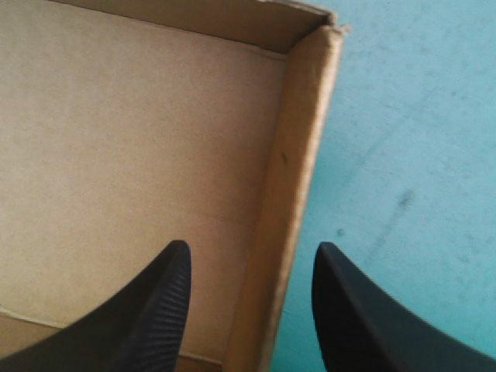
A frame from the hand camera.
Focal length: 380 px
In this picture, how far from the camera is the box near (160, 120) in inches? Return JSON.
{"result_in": 7.8}
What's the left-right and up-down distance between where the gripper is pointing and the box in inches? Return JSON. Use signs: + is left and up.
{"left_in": 1.8, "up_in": 1.0}
